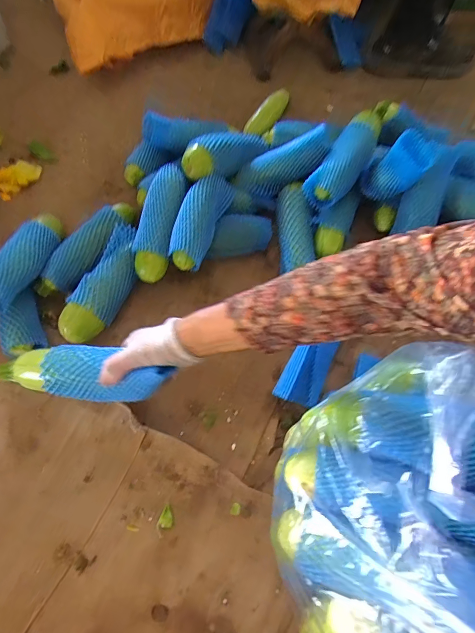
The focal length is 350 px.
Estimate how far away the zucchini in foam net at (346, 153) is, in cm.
63.2
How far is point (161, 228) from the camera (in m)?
0.586
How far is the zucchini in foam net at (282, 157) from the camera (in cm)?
64.4
